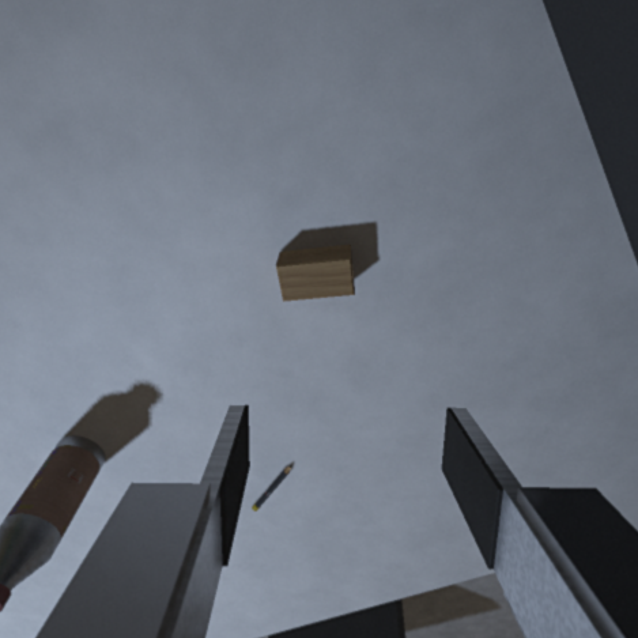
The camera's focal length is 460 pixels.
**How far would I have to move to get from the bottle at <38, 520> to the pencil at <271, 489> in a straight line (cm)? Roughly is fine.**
Approx. 25 centimeters

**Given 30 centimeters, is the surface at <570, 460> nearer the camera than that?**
No

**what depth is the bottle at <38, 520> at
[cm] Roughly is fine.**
Approx. 47 centimeters

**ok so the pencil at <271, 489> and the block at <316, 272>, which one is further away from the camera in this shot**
The pencil

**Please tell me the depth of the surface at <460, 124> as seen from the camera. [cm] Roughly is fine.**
Approx. 35 centimeters

